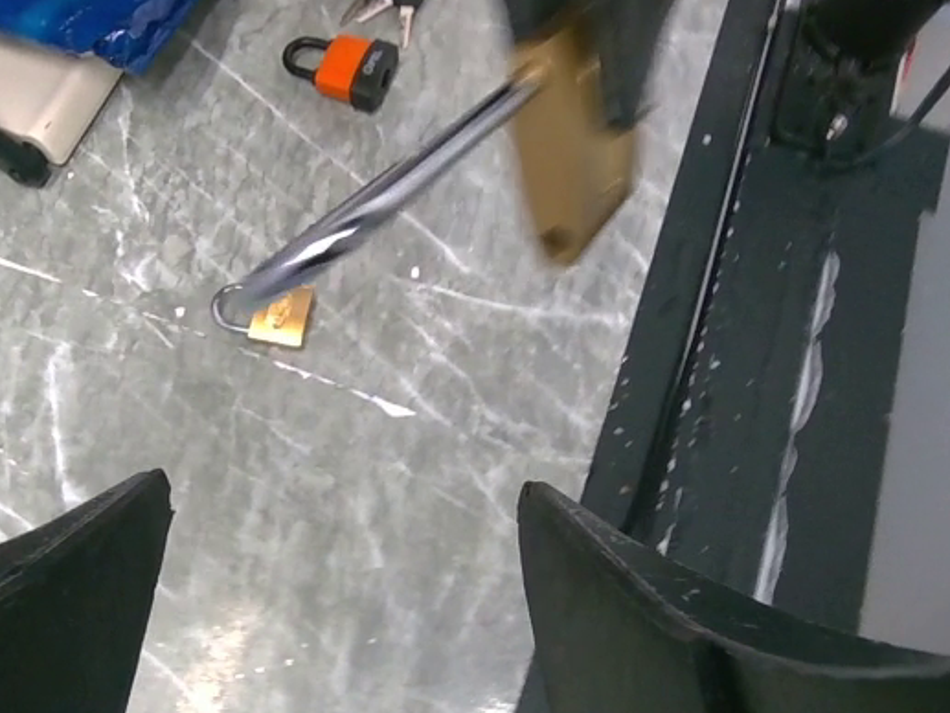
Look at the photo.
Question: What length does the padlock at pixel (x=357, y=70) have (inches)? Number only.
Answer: 3.0

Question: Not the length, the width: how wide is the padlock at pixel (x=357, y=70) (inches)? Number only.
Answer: 1.7

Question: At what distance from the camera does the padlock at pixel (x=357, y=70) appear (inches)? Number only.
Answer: 17.9

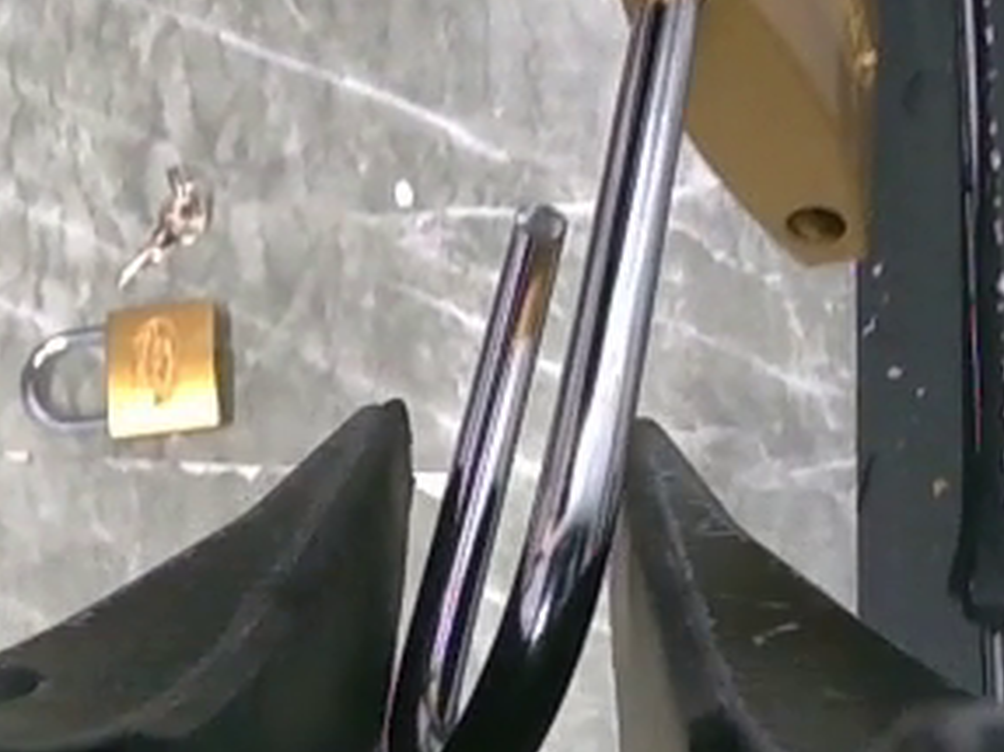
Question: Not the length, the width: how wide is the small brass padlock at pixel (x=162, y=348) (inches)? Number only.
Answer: 1.4

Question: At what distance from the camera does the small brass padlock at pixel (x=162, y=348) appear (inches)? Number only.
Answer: 15.2

